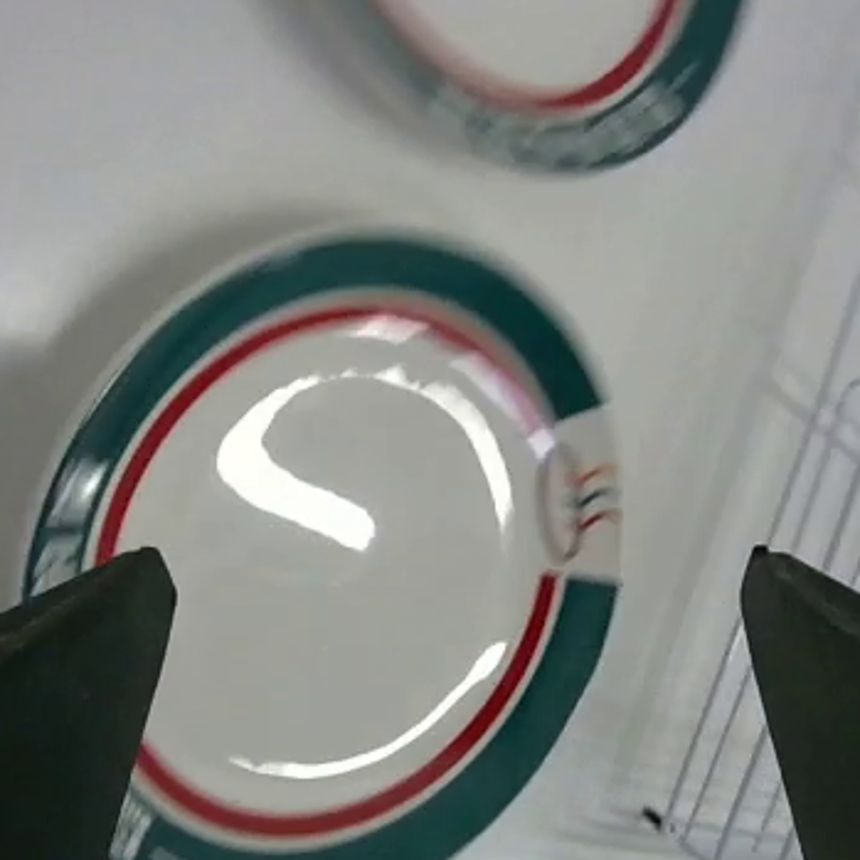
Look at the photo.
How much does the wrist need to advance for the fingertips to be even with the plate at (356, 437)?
It's 10.6 cm.
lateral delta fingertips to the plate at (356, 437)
Roughly 3.4 cm left for the plate at (356, 437).
